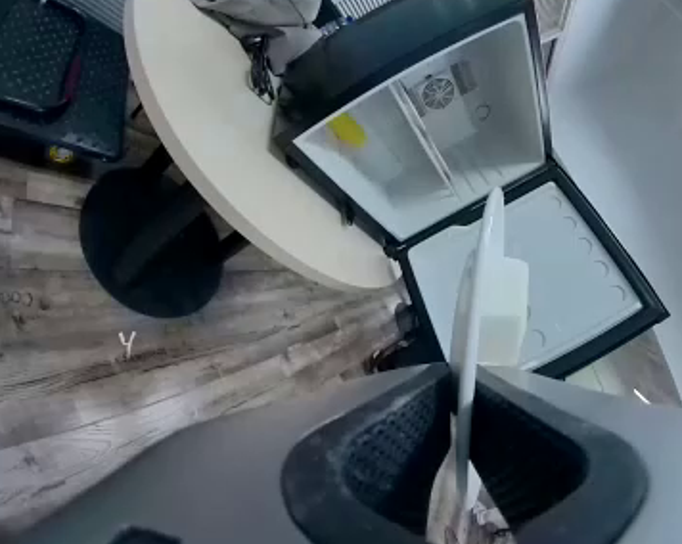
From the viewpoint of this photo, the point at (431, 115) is 0.615 meters away.
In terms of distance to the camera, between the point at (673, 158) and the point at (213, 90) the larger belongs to the point at (673, 158).
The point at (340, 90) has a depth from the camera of 0.384 meters.
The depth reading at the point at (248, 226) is 0.377 meters.
